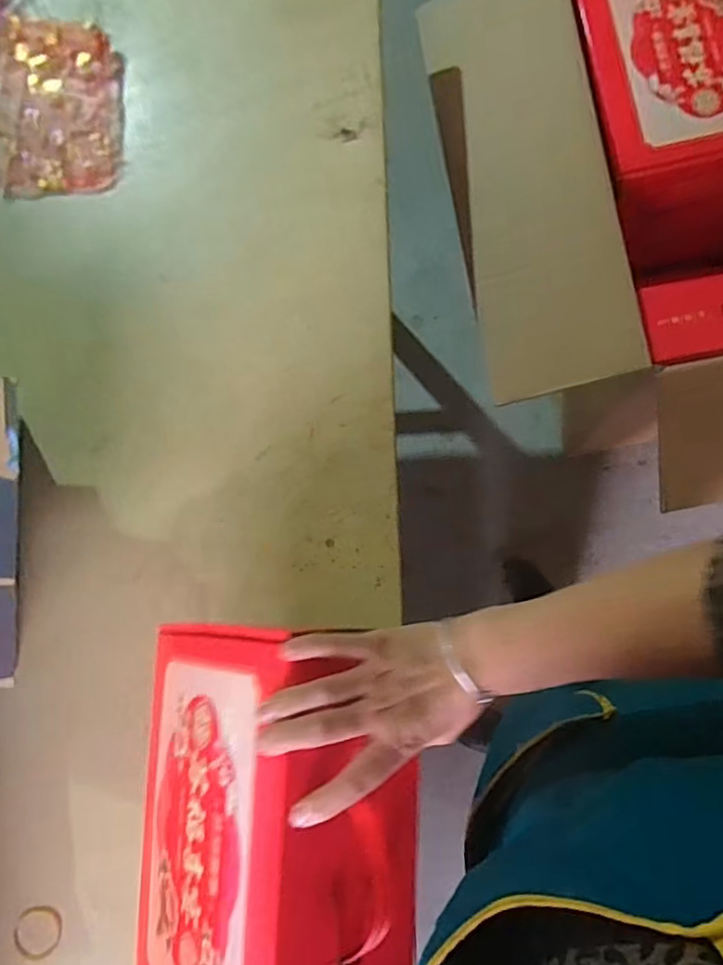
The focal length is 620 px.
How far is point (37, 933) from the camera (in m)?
0.690
